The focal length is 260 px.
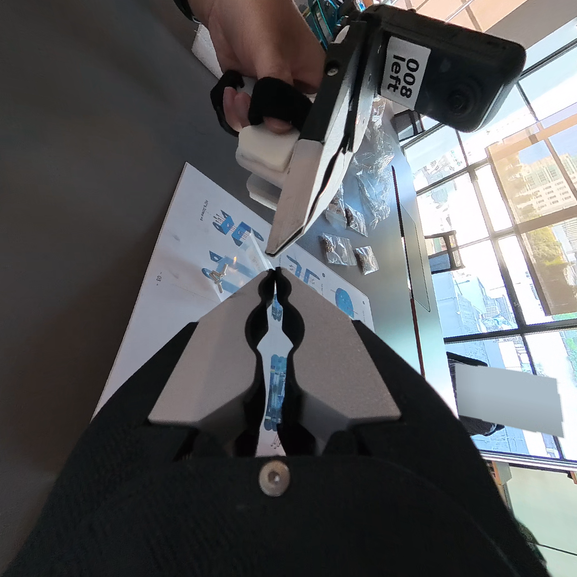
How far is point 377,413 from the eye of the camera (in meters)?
0.07

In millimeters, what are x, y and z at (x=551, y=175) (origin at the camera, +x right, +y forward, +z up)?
(3073, 3259, 1320)

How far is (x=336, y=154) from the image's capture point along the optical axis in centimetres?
18.2

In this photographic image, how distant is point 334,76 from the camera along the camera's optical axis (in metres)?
0.14

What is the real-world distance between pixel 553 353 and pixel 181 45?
12.219 feet

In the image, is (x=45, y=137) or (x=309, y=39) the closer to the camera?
(x=45, y=137)

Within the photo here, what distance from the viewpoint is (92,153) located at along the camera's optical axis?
15.6 cm

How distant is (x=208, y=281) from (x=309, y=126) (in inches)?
4.49

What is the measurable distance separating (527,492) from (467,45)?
4.32 meters

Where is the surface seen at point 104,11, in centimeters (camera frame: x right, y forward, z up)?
(-13.3, 19.0, 19.9)

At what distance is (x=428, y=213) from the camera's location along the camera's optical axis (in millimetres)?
4189

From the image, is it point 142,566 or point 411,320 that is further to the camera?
point 411,320

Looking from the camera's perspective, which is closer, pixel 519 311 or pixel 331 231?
pixel 331 231

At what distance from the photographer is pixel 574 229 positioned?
2.92 meters

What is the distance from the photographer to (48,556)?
0.04 m

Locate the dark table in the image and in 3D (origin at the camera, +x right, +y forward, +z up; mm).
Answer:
(66, 183), at (-122, 142, 57)

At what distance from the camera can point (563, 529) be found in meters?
2.63

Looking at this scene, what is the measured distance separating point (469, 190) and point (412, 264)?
422.0cm
